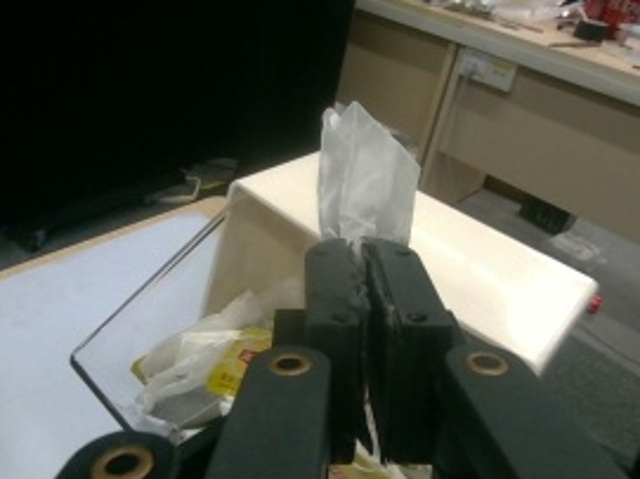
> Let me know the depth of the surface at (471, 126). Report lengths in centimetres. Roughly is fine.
That's 159 cm.
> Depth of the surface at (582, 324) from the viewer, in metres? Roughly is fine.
Looks like 1.58 m.
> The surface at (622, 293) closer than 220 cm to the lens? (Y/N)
Y.
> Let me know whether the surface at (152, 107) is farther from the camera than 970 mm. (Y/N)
Y.
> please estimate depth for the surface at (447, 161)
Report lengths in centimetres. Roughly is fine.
180 cm or so.
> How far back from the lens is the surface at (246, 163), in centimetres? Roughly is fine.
Around 169 cm.
